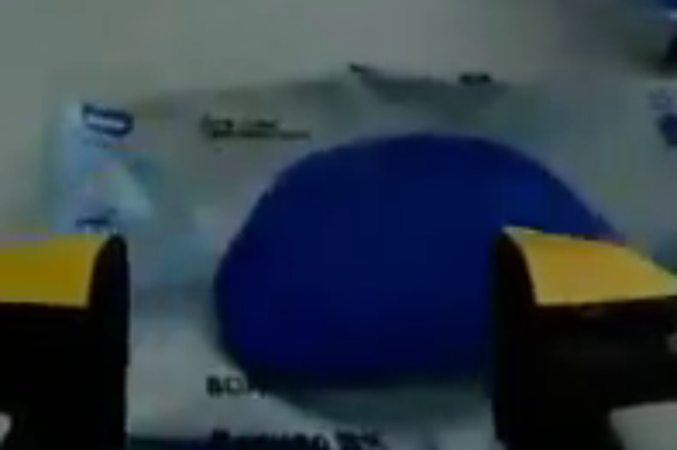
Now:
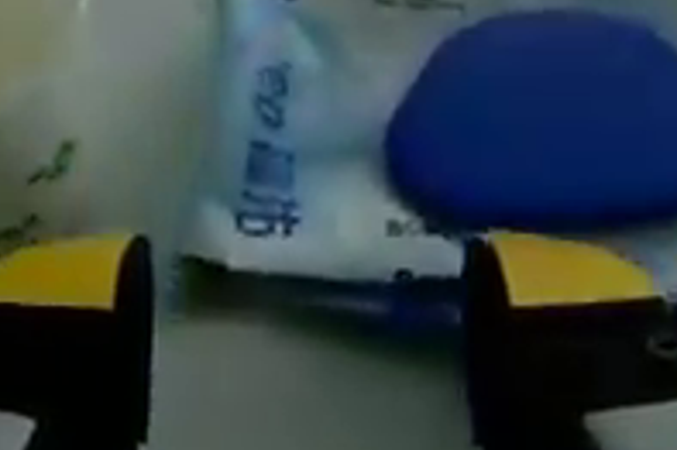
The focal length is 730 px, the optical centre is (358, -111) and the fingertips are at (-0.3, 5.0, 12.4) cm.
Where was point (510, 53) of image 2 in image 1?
[352, 185]
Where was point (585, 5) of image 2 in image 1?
[444, 126]
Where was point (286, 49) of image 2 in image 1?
[112, 193]
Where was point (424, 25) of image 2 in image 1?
[261, 158]
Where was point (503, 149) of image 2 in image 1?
[338, 295]
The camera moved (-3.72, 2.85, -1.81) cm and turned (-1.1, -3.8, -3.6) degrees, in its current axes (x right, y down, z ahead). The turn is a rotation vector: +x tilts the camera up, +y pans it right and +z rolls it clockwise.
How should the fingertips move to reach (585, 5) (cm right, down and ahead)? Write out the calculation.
In image 1: (444, 126)
Lens distortion: small
With the camera's turn undone = (444, 126) rotated by (1.1, 3.8, 3.6) degrees = (478, 119)
Disparity in y = 119 - 5 = 114 px
Pixels from centre = 119 - (-111) = 230 px
Depth = (focal length · move down - pixels from centre · move ahead) / disparity = (730 · 2.85 - 230 · (-1.81)) / 114 = (2080.5 - (-416.3)) / 114 = 2496.8 / 114 = 21.9 cm
Right of the camera ≈ 7.1 cm
Down from the camera ≈ 3.6 cm
From the fingertips = (right, down, depth) - fingertips = (7.1, 3.6, 21.9) - (-0.3, 5.0, 12.4) = (7.4, -1.4, 9.5) cm
If I closed now, would that point be between the fingertips? no
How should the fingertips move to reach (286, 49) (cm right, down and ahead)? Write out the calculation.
In image 1: (112, 193)
Lens distortion: too large to triangulate
Depth ≈ 19.0 cm
Right of the camera = (x - centre x) · depth / focal length = (286 - 358) · 19.0 / 730 = -1.9 cm
Down from the camera = (y - centre y) · depth / focal length = (49 - (-111)) · 19.0 / 730 = 4.2 cm
From the fingertips = (right, down, depth) - fingertips = (-1.9, 4.2, 19.0) - (-0.3, 5.0, 12.4) = (-1.6, -0.8, 6.6) cm
If I closed now, would that point be between the fingertips? no
